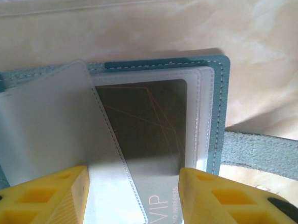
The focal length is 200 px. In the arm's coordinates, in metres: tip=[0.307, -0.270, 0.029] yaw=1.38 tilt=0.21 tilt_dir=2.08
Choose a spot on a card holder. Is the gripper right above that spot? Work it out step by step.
Card holder: at (222, 111)
Spot straight below the gripper: (131, 165)
Gap right in the picture: about 0.047 m
Gap up in the picture: about 0.027 m
Picture right, in the arm's axes = (cos(yaw), sin(yaw)) = (cos(1.38), sin(1.38)) = (0.190, 0.982)
Picture up, in the arm's axes = (-sin(yaw), cos(yaw)) = (-0.982, 0.190)
Move = gap right * picture right + gap up * picture up = 0.047 * (0.190, 0.982) + 0.027 * (-0.982, 0.190) = (-0.018, 0.051) m
New position = tip + move = (0.307, -0.270) + (-0.018, 0.051) = (0.289, -0.219) m
Length of the move = sqrt((-0.018)^2 + 0.051^2) = 0.054 m
Lined up (within 0.02 m)? 0.054 >= 0.02, so no
